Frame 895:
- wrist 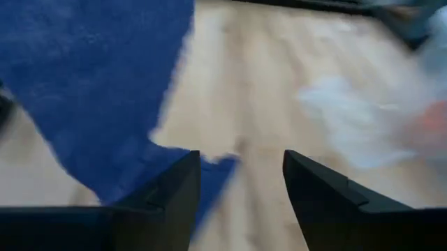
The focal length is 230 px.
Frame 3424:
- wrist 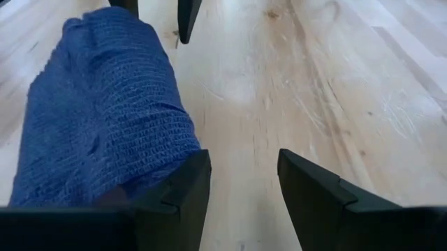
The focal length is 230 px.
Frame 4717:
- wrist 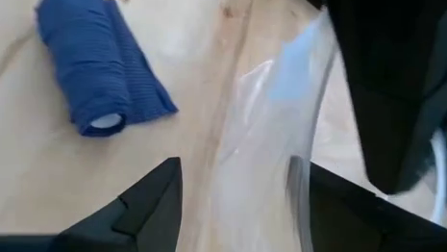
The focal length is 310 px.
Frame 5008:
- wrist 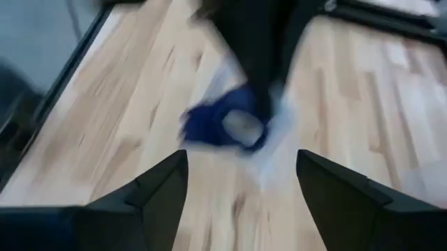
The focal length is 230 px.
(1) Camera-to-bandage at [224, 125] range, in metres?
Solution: 0.154 m
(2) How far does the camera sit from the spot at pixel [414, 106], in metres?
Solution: 0.432 m
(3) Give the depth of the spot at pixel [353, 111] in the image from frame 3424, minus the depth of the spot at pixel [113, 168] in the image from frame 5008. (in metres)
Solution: -0.123 m
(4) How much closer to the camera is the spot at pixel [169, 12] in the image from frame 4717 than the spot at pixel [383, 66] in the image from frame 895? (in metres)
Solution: 0.162 m
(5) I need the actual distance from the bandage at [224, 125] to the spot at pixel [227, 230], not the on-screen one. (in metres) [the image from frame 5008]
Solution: 0.185 m
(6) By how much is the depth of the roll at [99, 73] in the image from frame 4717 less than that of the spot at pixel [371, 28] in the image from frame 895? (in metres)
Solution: 0.397 m
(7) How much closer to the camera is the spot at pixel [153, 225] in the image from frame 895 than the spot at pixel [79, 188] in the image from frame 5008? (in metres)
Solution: 0.227 m
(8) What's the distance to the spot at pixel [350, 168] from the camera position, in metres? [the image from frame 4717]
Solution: 0.380 m
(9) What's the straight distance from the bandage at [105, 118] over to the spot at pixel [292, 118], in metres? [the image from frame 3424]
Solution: 0.121 m
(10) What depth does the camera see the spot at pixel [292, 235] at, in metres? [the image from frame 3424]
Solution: 0.112 m
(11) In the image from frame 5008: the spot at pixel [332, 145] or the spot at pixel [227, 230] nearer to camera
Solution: the spot at pixel [227, 230]
